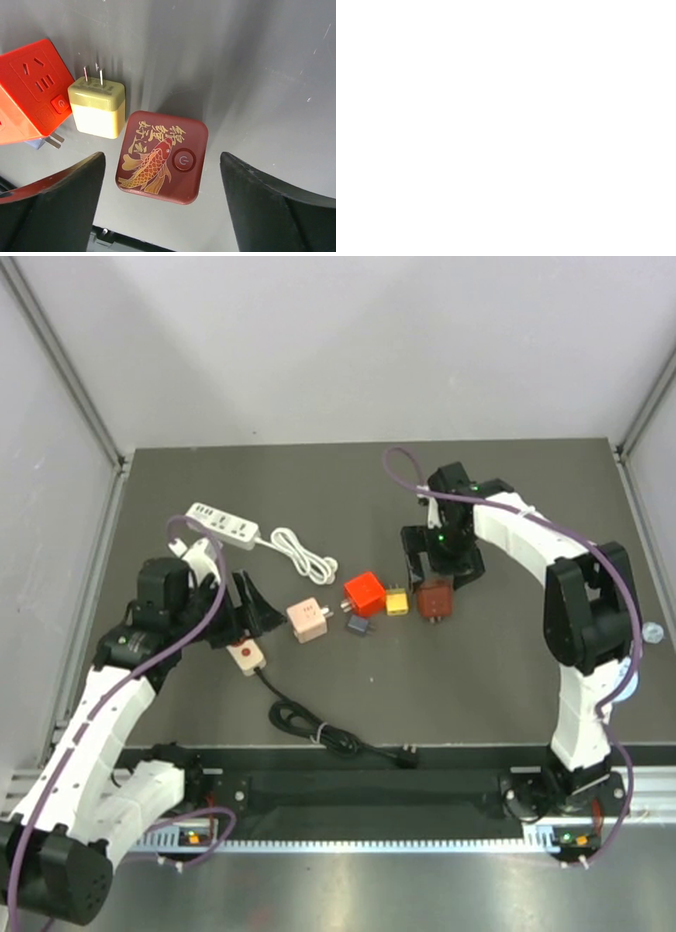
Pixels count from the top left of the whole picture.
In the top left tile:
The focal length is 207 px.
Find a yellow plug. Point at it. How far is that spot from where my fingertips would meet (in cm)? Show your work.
Where the fingertips would meet: pixel (162, 155), depth ≈ 14.9 cm
Yellow plug: pixel (98, 106), depth ≈ 16.4 cm
Forward = object depth - fingertip depth = 16.4 - 14.9 = 1.5 cm
Right of the fingertips ≈ -5.2 cm
Down from the fingertips ≈ -3.7 cm
Total distance = √(forward² + right² + down²) = √(1.5² + (-5.2)² + (-3.7)²) = 6.6 cm
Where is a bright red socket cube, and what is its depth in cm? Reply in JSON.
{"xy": [31, 89], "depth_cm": 14.4}
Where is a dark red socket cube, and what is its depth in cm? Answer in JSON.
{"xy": [163, 156], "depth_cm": 13.7}
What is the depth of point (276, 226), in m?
0.07
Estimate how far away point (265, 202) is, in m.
0.08
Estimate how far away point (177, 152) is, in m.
0.14
